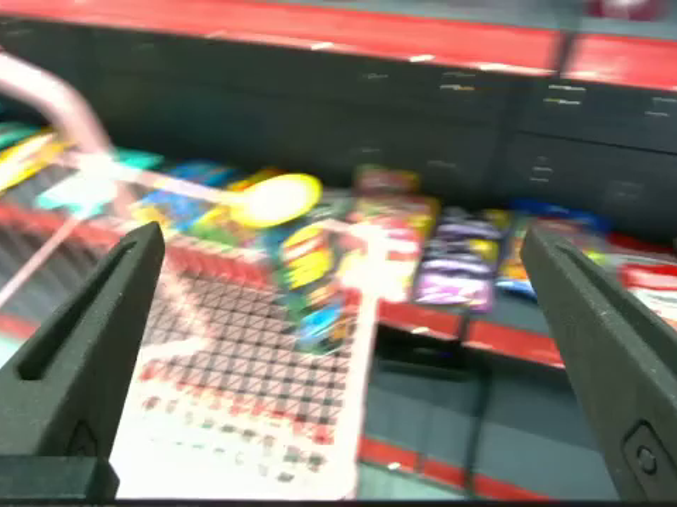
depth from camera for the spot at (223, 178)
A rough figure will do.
94 centimetres
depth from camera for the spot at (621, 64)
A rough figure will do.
43 centimetres
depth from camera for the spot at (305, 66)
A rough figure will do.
81 centimetres
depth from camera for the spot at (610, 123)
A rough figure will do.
75 centimetres
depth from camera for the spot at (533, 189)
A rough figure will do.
86 centimetres
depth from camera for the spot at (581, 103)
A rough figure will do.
74 centimetres
